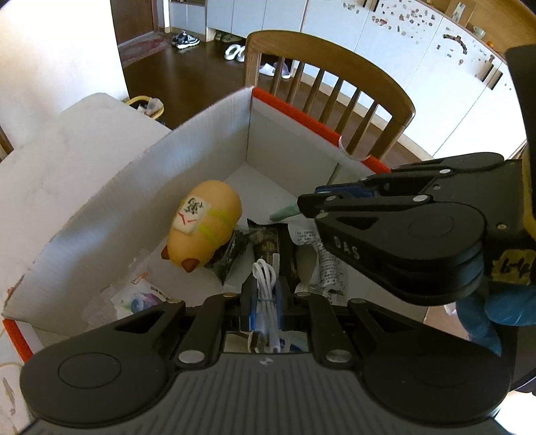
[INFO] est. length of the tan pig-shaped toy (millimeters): 72
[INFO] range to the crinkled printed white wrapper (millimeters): 218
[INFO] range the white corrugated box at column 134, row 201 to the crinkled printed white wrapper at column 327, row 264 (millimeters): 168
